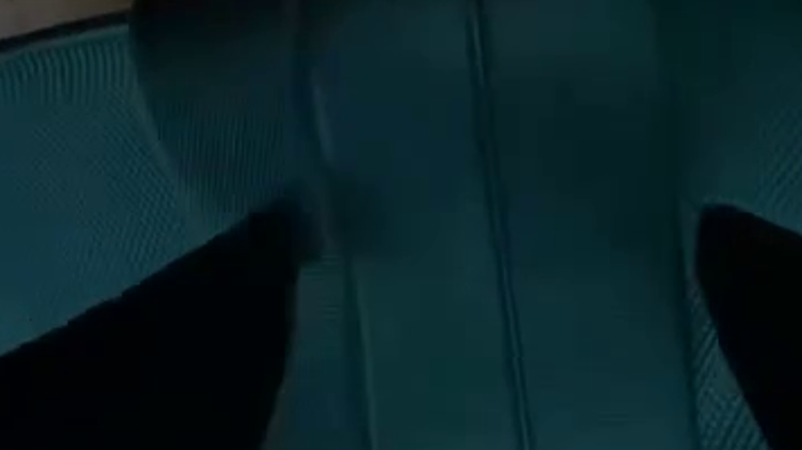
Input: How far does the TCP still need to travel forward to reach the level of the wide strap at (475, 91)? Use centimetres. A rough figure will do.
Output: 1 centimetre
Input: Should the arm shift up or down, in the image from its camera, to be aimed at the wide strap at (475, 91)?
A) up
B) down
Output: A
